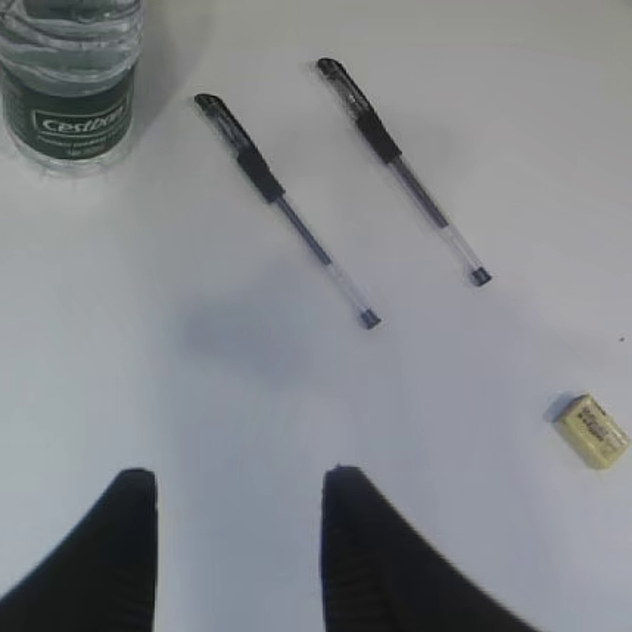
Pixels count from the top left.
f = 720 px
Question: Need the left-right offset of the yellow eraser wrt the fingertips. Give it in inches. Tell me briefly.
Answer: 7.2 in to the right, approximately.

